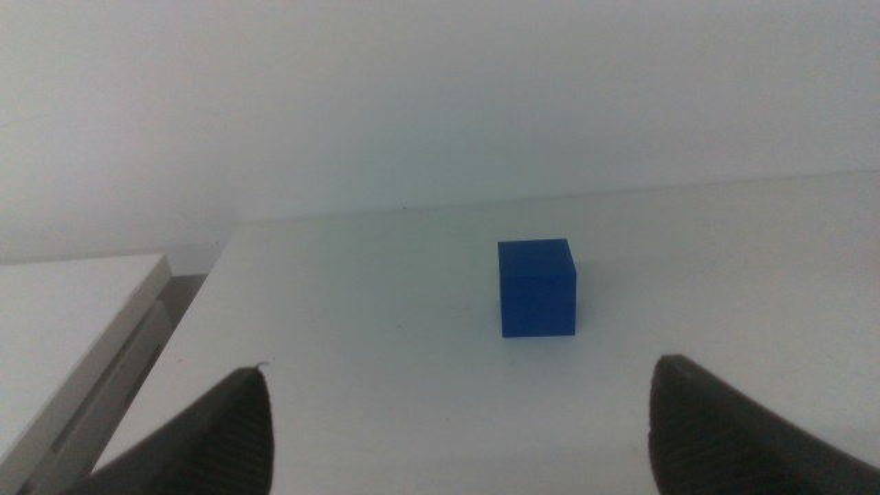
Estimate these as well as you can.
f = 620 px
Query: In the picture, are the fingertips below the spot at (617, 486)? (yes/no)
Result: No.
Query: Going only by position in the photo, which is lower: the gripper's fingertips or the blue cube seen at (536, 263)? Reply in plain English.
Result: In the photo, the gripper's fingertips appear lower than the blue cube seen at (536, 263).
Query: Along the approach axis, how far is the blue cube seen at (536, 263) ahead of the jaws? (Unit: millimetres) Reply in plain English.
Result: To be level with the blue cube seen at (536, 263), the gripper must still advance 280 millimetres.
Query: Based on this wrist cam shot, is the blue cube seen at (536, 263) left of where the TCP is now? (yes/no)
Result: No.
